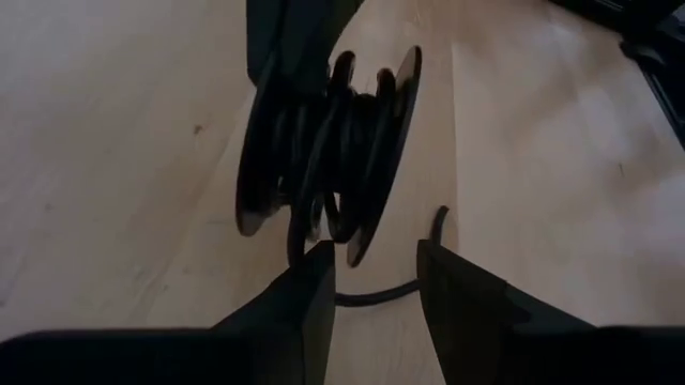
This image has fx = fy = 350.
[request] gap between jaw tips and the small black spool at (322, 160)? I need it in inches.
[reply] Approx. 1.4 inches.
